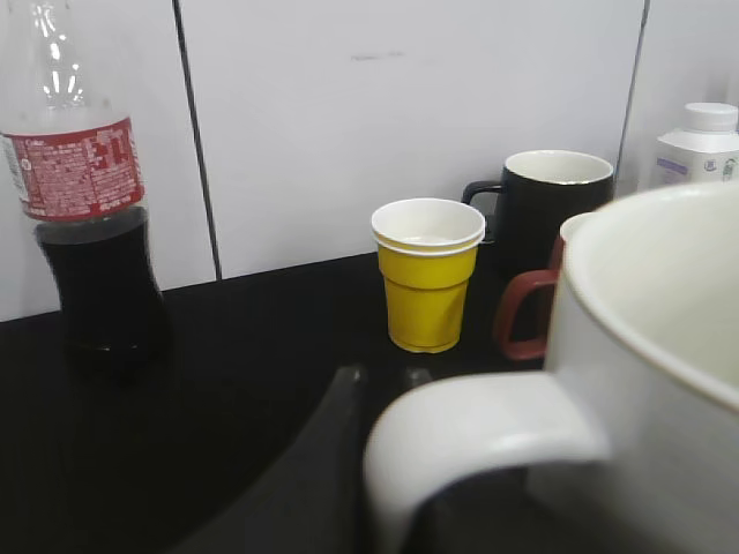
point column 121, row 91 depth (inches): 14.8
farther one between point column 441, row 313 and point column 591, row 187: point column 591, row 187
Distance (point column 591, row 187, point column 605, row 24) (inches): 7.4
point column 605, row 24 depth (inches): 19.9
point column 127, row 455 distance from viewpoint (inches): 11.2
distance camera to point column 674, row 154 (inches): 18.6
